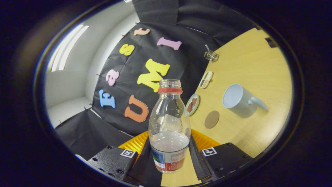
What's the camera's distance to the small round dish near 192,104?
60cm
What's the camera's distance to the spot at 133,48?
88cm
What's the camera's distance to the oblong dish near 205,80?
62cm
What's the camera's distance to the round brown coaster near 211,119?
32cm
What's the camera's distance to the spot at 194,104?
54cm
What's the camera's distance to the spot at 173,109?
9cm
